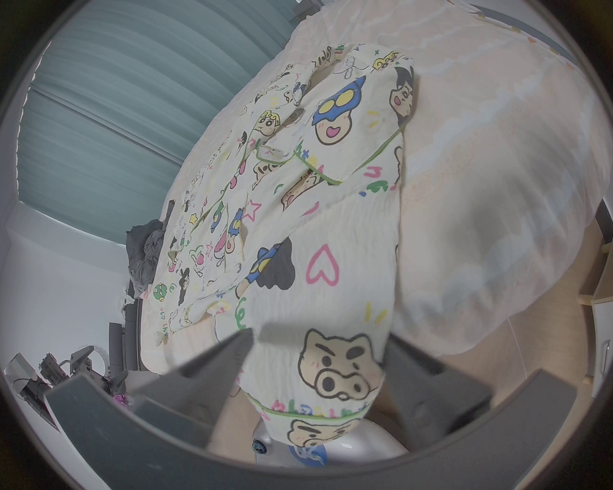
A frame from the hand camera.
Input: Please determine whether pixel (295,183) is closer to the camera than pixel (191,290).
(1) Yes
(2) No
Output: 1
Input: Please determine whether pixel (257,287) is closer to the camera than pixel (305,305).
(1) Yes
(2) No
Output: 2
Input: Please determine whether pixel (178,244) is closer to the camera than pixel (350,246).
(1) No
(2) Yes
Output: 1
Input: What's the camera's distance to pixel (162,192)?
(1) 26.4 inches
(2) 5.7 inches
(3) 56.6 inches
(4) 12.3 inches
Output: 3
Input: Report the point-to-point distance between pixel (350,246) and pixel (295,183).
(1) 2.8 inches
(2) 5.1 inches
Output: 1
